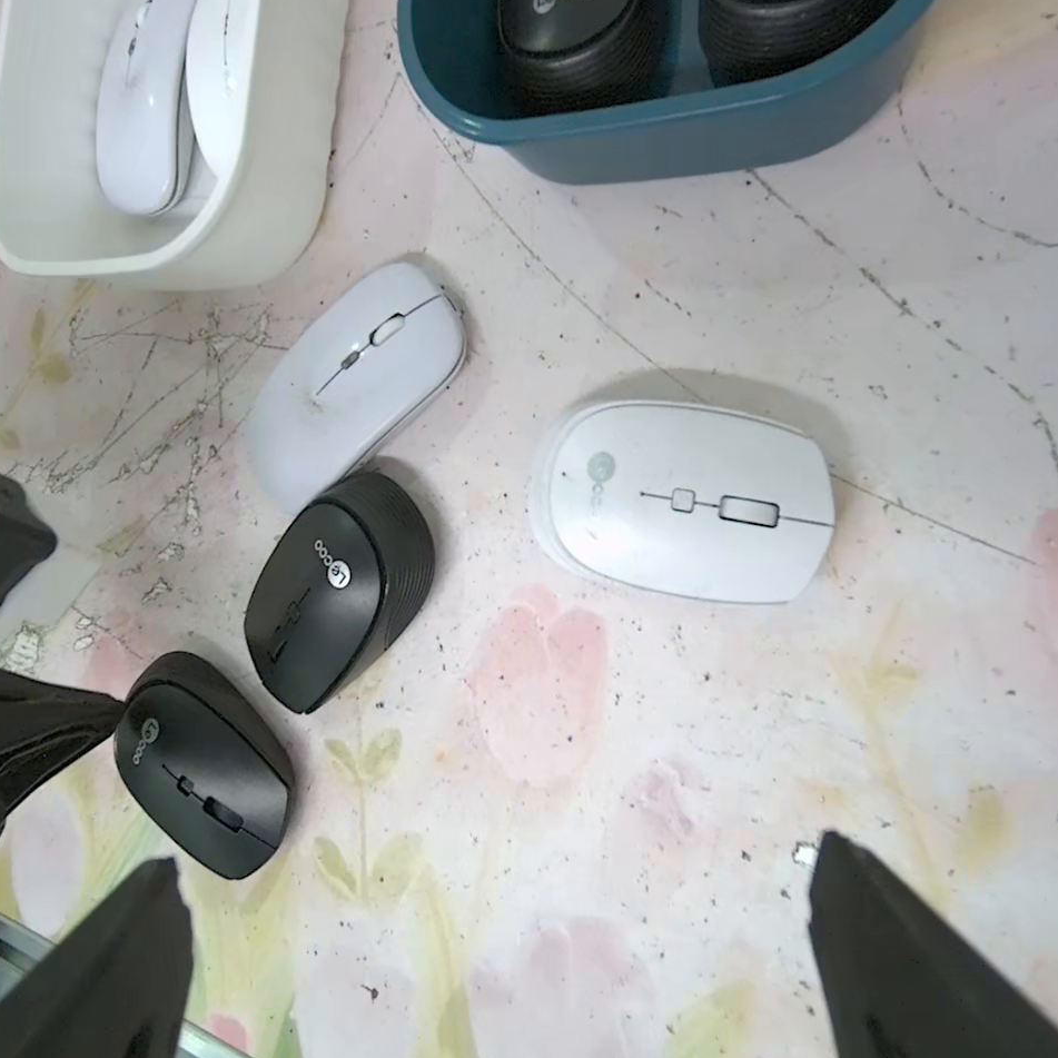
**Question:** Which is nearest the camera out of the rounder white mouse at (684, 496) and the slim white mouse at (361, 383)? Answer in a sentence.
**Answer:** Between the rounder white mouse at (684, 496) and the slim white mouse at (361, 383), the one more in the foreground is the rounder white mouse.

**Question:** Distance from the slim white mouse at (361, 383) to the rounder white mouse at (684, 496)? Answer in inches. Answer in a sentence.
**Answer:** distance from the rounder white mouse at (684, 496) to the slim white mouse at (361, 383) is roughly 5.2in

